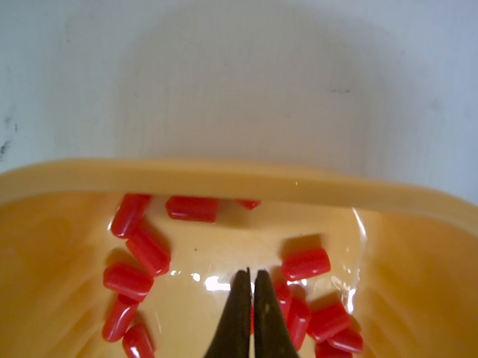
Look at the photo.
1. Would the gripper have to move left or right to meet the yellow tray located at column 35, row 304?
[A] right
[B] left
[B] left
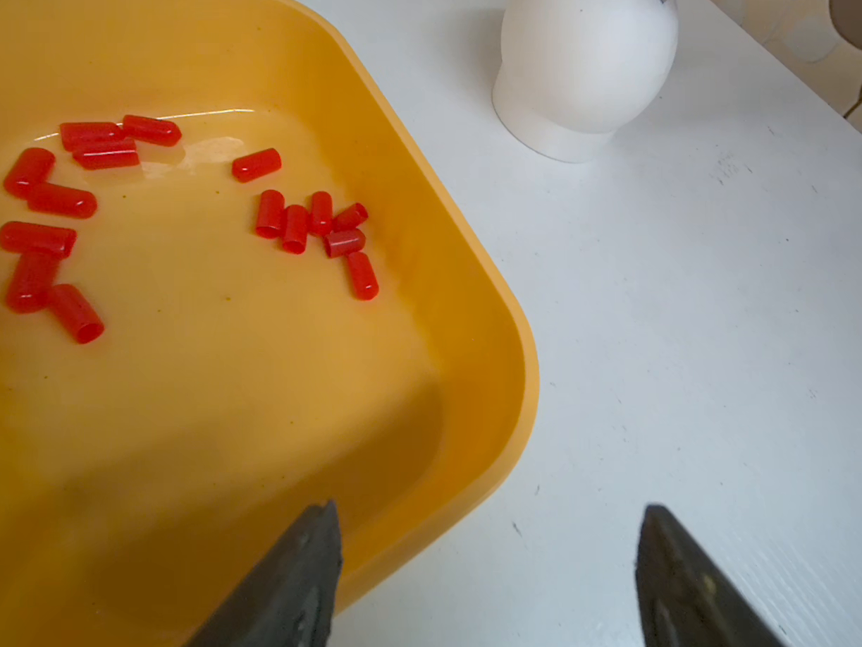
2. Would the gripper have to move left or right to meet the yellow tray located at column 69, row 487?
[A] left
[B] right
[A] left
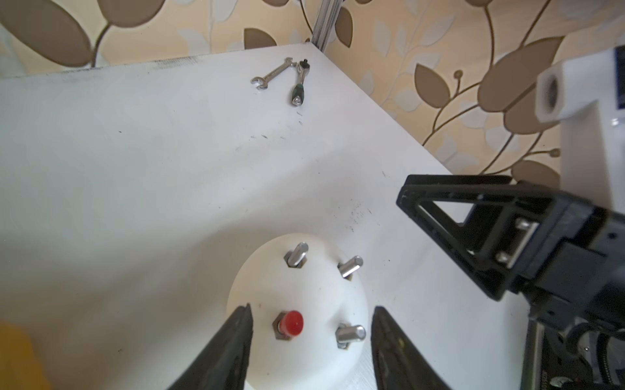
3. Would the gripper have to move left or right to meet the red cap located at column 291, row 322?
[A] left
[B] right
[A] left
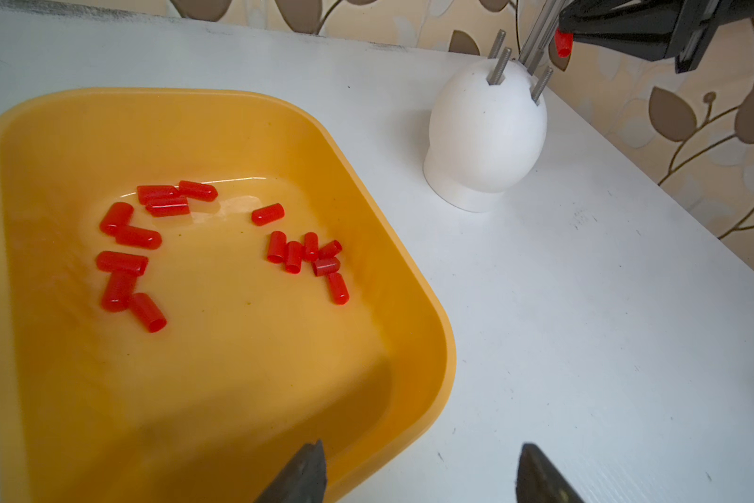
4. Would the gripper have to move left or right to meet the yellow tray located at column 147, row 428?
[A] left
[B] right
[A] left
